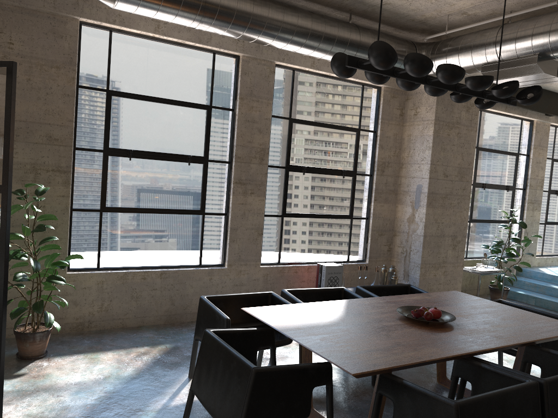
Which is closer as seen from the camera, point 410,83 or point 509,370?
point 509,370

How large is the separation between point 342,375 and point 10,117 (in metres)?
3.36

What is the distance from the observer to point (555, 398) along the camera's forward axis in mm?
2701

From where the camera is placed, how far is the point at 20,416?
3.28m

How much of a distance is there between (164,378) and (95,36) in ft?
11.2

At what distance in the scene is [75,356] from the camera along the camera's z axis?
4359mm

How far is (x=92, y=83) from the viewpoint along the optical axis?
493 centimetres

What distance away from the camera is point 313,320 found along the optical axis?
3.42 metres

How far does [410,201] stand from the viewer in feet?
22.7

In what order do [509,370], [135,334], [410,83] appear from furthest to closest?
[135,334] > [410,83] > [509,370]

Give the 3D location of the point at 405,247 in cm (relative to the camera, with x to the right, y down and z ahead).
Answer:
(183, 56, 698)

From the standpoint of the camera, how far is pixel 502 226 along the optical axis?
7880mm

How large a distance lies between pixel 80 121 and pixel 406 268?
185 inches

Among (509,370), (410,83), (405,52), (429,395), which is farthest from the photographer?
(405,52)

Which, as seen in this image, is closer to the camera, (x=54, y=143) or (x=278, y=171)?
(x=54, y=143)

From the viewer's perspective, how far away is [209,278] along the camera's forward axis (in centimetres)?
572

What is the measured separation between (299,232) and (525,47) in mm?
3334

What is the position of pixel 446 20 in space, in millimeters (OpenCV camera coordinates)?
(2012, -2275, 5822)

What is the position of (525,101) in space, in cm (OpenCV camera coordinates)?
(192, -84, 378)

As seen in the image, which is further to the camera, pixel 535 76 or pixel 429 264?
pixel 429 264

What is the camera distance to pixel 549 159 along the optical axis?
9.20 metres

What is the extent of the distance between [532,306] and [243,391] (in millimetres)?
6742

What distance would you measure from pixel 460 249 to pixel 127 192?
15.7ft
